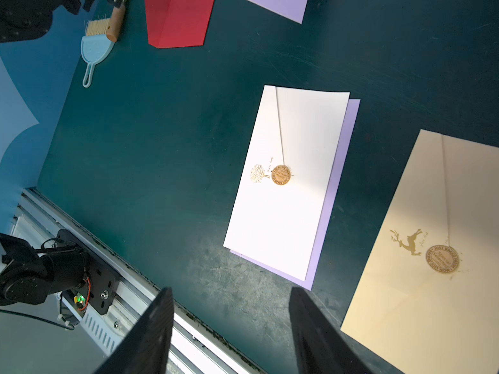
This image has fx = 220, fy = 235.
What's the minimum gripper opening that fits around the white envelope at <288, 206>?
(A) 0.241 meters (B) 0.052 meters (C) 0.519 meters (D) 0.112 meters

D

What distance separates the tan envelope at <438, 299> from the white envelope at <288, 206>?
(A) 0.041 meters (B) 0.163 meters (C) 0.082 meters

B

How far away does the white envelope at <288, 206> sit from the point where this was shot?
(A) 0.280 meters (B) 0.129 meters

A

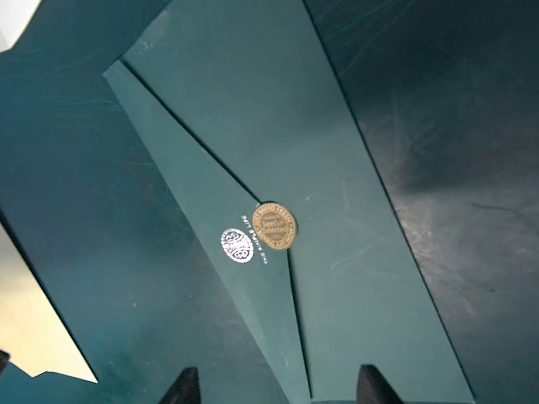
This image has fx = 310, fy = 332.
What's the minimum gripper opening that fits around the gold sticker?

0.025 meters

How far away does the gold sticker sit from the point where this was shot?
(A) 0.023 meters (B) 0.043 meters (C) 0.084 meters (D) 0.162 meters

D

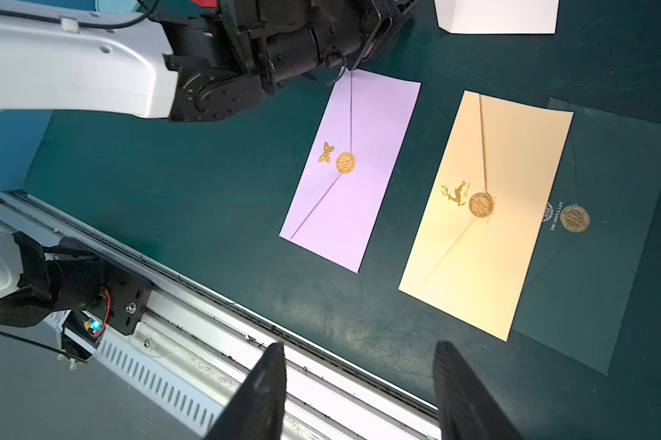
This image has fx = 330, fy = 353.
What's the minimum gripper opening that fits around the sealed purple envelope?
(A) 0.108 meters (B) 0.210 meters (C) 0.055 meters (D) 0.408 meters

A

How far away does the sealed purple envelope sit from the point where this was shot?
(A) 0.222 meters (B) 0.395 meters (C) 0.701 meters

B

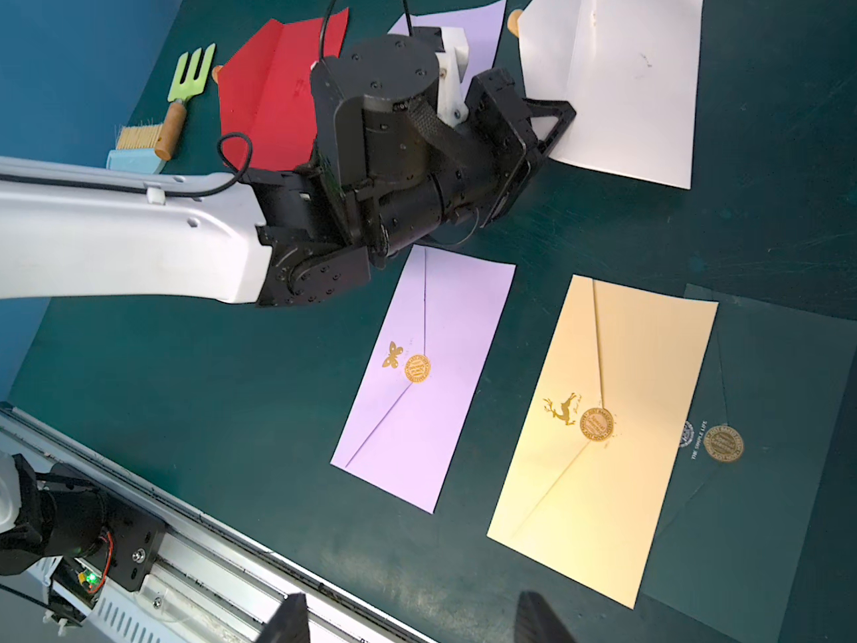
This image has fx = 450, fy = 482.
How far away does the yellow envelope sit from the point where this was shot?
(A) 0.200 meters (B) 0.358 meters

B

